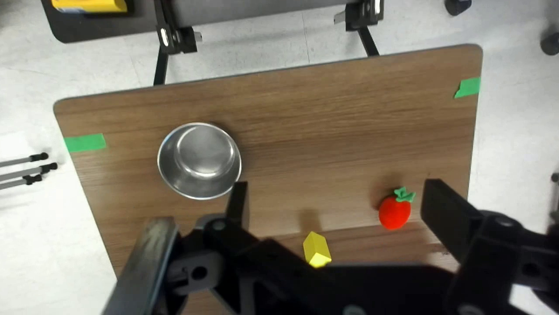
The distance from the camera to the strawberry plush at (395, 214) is 52 centimetres.
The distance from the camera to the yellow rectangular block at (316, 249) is 52 centimetres.
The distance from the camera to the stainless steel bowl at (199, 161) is 51 centimetres.
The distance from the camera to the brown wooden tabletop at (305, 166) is 52 centimetres.
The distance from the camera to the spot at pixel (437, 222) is 15 centimetres.
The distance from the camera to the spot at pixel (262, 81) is 47 centimetres.
